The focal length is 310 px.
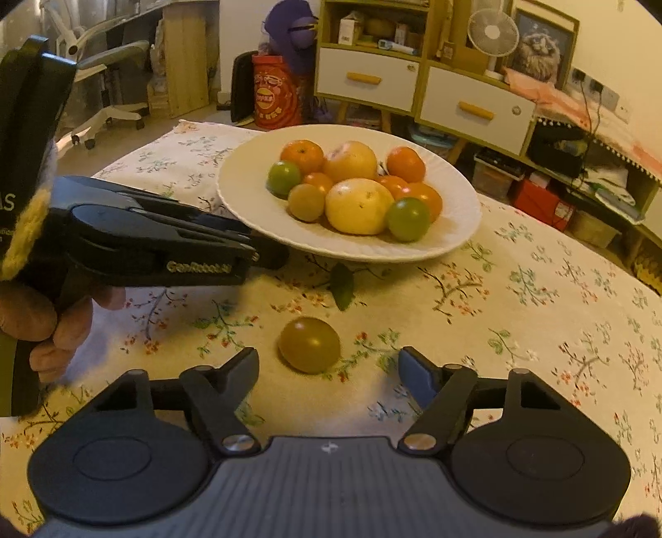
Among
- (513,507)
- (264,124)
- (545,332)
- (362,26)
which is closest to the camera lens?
(513,507)

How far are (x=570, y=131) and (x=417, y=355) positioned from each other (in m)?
0.999

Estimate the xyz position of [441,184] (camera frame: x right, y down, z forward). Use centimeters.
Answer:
(9.9, -8.5, 24.8)

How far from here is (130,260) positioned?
0.088 metres

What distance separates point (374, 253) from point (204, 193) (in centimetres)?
17.7

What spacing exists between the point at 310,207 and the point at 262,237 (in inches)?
1.76

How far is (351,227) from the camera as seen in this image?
0.670 feet

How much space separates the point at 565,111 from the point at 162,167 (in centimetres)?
103.8

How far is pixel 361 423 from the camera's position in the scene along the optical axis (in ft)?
0.442

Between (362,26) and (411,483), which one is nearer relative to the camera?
(411,483)

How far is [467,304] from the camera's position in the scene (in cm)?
19.1

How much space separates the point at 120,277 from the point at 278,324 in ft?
0.338

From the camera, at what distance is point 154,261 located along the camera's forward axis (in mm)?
96

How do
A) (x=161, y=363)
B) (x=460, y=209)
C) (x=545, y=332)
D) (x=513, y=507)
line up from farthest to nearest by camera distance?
(x=460, y=209) → (x=545, y=332) → (x=161, y=363) → (x=513, y=507)

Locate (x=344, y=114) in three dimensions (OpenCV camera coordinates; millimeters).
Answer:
(62, -629, 1043)

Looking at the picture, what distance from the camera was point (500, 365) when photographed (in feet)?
0.523

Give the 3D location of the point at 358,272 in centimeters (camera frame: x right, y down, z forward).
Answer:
(2.0, -0.6, 20.7)

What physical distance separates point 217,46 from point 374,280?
1818 mm

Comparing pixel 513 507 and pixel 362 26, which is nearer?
pixel 513 507

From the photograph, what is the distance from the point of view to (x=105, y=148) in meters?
1.157

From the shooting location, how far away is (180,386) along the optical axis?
8.1 centimetres

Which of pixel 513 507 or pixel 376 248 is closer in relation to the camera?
pixel 513 507

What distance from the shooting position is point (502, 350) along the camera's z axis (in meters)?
0.167
